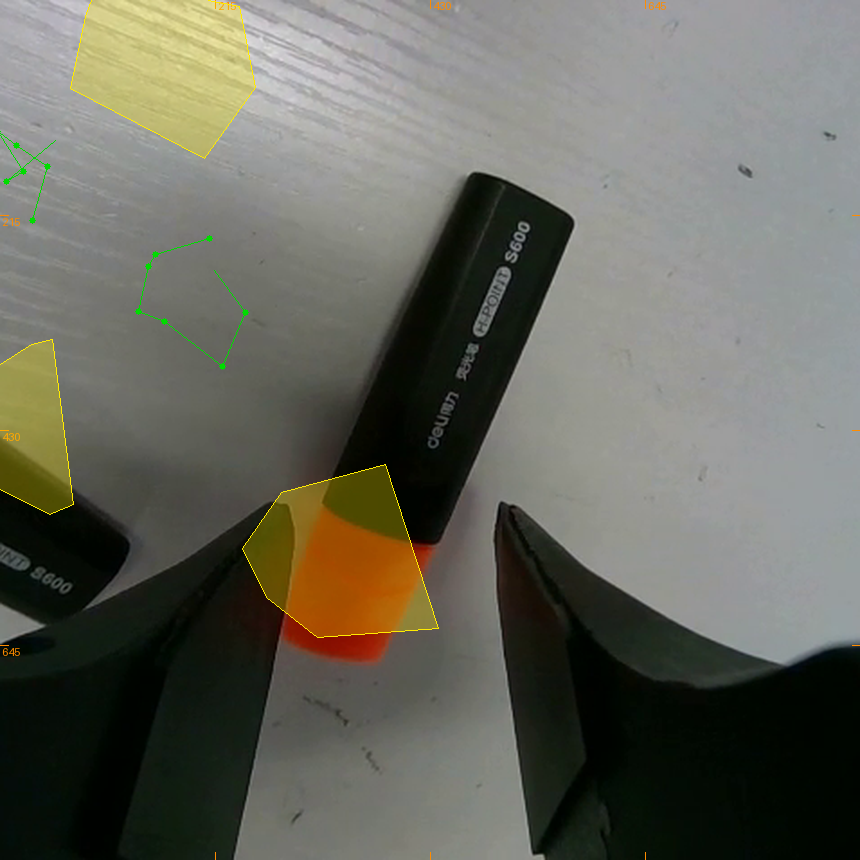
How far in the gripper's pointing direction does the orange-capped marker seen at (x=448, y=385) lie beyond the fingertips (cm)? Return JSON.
{"result_cm": 1.5}
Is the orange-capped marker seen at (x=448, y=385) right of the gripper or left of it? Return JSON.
{"result": "right"}
